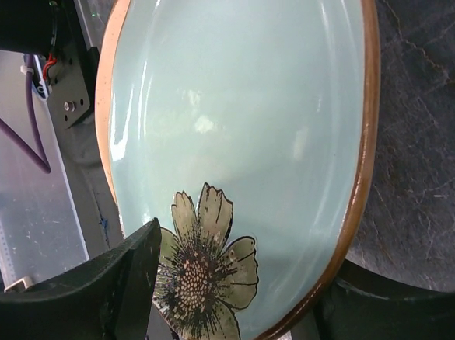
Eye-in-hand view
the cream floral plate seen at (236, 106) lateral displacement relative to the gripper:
right 0.9 cm
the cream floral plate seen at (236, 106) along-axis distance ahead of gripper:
4.7 cm
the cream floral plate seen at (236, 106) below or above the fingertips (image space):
above
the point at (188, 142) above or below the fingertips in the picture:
above
